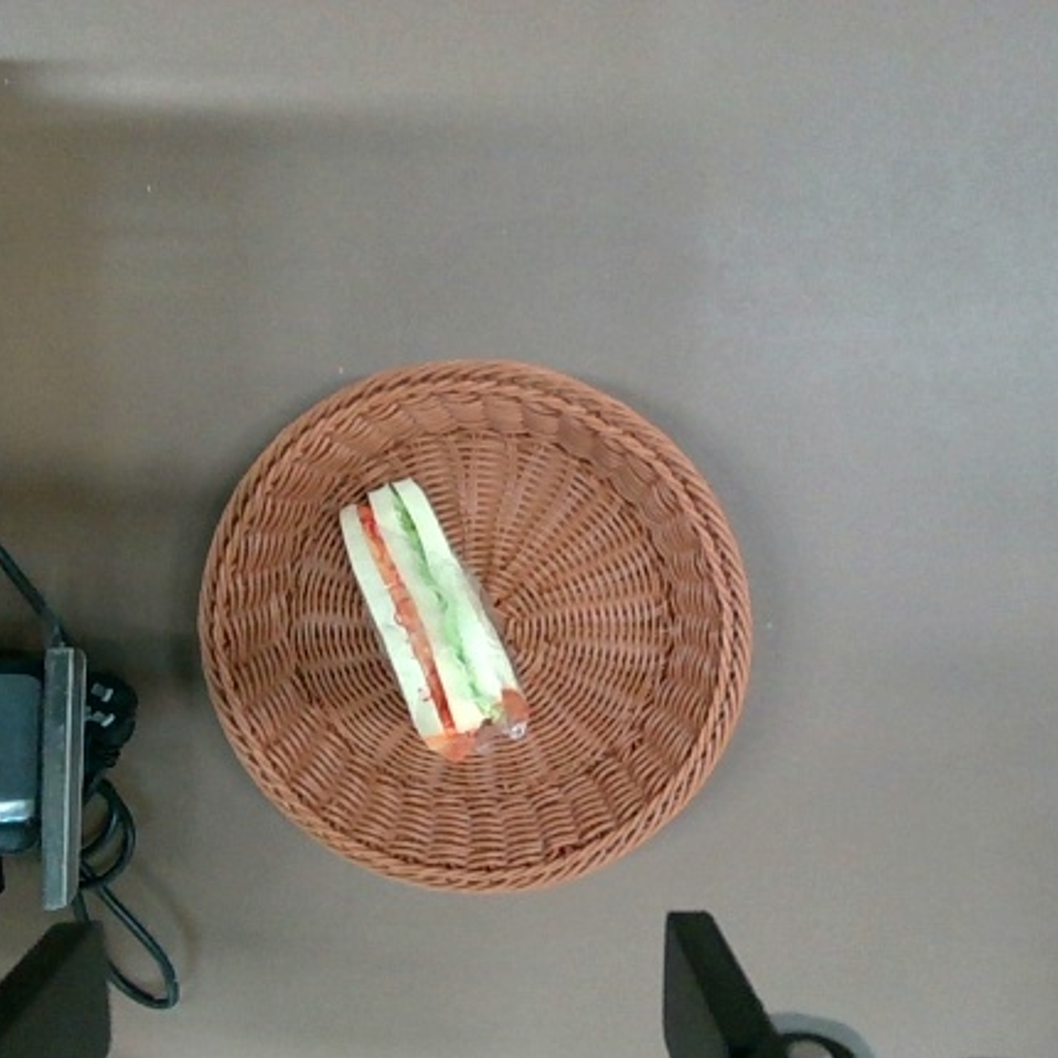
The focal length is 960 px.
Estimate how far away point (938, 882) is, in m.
0.591
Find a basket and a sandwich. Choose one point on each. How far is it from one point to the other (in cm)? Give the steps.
Basket: pixel (626, 554), depth: about 53.0 cm
Sandwich: pixel (431, 618), depth: about 46.2 cm
Difference across the image: about 10.7 cm
Depth difference = 53.0 - 46.2 = 6.8 cm
Distance = sqrt(difference across the image^2 + depth difference^2) = sqrt(10.7^2 + 6.8^2) = 12.7 cm
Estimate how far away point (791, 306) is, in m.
0.509
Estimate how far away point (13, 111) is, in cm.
50.1
